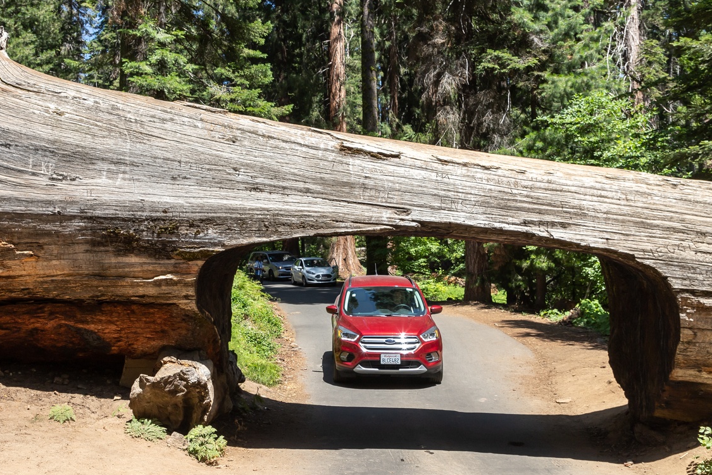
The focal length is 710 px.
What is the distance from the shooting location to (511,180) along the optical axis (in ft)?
25.3

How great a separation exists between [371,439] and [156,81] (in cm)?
993

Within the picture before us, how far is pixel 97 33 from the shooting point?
18310 mm

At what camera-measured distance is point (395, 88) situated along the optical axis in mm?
29464

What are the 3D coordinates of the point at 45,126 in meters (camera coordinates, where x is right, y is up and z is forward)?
(-3.32, 1.18, 7.19)

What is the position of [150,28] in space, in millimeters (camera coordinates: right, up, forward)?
(-4870, 4945, 16074)

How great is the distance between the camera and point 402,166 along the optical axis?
7590mm

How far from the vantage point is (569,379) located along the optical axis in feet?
43.6

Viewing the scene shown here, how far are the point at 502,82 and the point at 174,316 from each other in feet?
54.0

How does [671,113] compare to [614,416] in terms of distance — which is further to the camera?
[671,113]

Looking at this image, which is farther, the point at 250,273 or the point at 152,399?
the point at 250,273

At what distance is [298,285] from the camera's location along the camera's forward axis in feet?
108

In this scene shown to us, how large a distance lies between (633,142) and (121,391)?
492 inches

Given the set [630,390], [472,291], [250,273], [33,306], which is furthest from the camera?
[250,273]

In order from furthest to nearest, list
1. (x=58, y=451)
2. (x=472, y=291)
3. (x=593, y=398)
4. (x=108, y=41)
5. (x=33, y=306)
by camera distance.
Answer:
(x=472, y=291)
(x=108, y=41)
(x=593, y=398)
(x=33, y=306)
(x=58, y=451)

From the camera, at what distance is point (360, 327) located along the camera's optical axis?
12549 millimetres

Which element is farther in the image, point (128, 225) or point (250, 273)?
point (250, 273)

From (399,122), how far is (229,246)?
21875mm

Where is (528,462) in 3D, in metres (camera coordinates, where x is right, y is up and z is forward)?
(1.95, -2.57, 8.75)

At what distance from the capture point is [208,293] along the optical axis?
332 inches

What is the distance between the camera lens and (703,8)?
12.6 m

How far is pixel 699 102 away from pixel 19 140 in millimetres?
11162

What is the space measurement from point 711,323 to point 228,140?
535 centimetres
